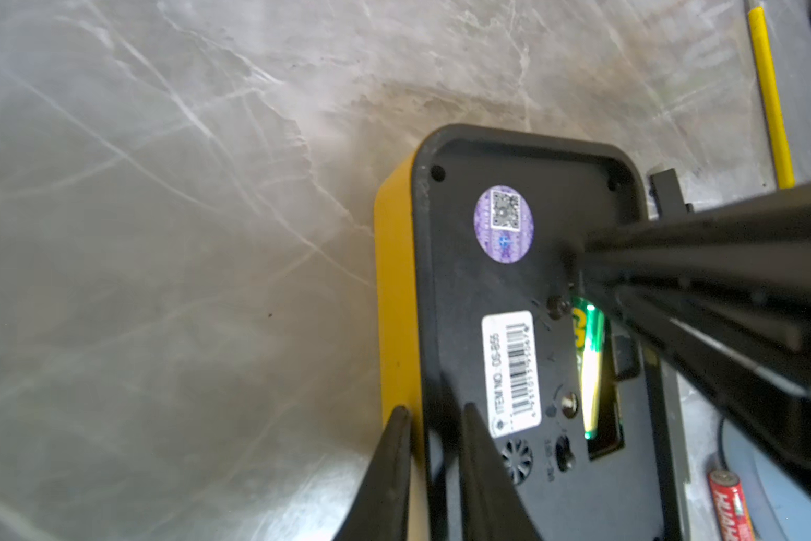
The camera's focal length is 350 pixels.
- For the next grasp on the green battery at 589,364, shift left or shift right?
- With respect to the fingers, the green battery at 589,364 is located on the right.
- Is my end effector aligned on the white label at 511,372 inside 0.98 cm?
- no
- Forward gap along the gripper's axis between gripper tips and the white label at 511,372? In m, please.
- The approach-axis offset between the TCP and the white label at 511,372 is 0.015 m.
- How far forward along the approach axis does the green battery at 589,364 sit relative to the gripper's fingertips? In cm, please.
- The axial distance from the jaws to the green battery at 589,364 is 2.6 cm.
